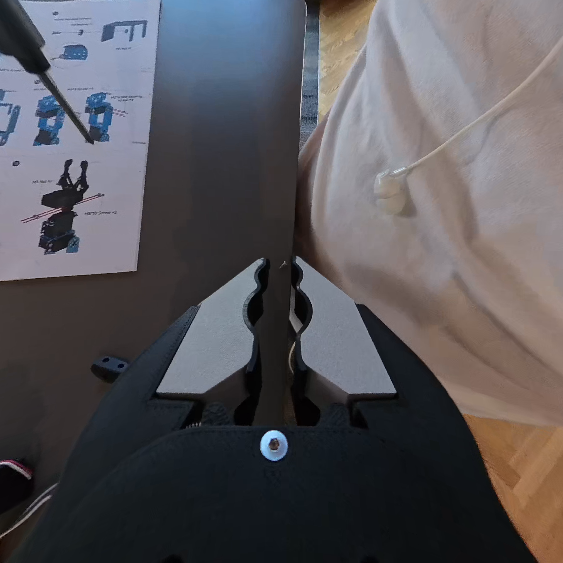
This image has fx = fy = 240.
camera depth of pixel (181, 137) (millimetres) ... 190
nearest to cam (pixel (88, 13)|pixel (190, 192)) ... pixel (190, 192)
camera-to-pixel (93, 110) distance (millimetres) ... 196
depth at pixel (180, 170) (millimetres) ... 182
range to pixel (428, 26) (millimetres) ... 94
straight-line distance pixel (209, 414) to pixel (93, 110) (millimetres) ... 261
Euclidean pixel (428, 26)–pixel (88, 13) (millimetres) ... 319
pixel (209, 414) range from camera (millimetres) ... 59
